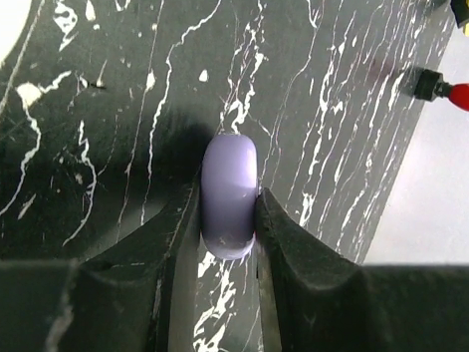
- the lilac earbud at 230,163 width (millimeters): 19
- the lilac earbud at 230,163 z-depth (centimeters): 13
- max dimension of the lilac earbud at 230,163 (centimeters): 4
